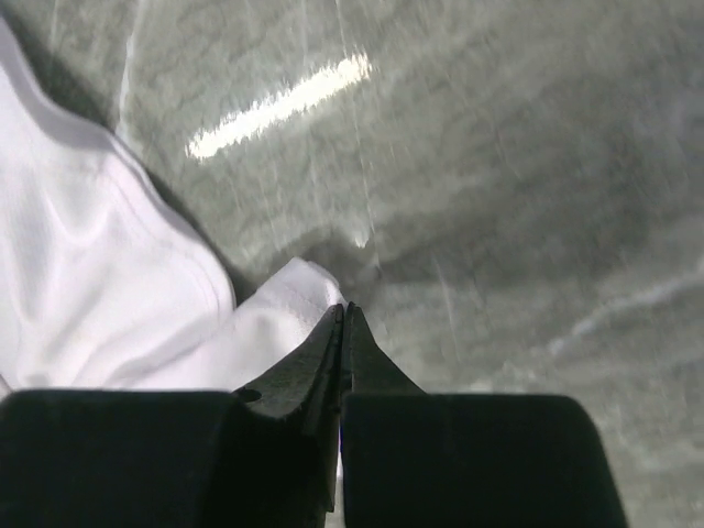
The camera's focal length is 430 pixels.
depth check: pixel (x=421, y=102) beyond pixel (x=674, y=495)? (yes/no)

no

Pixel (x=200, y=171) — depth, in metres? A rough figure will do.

0.16 meters

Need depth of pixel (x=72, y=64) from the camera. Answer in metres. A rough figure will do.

0.15 meters

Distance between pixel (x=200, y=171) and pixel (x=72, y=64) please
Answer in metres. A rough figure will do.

0.06 meters

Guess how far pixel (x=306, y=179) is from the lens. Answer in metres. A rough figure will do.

0.15 meters

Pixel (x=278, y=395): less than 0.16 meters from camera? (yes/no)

yes

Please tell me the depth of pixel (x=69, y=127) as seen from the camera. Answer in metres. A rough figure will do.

0.15 meters

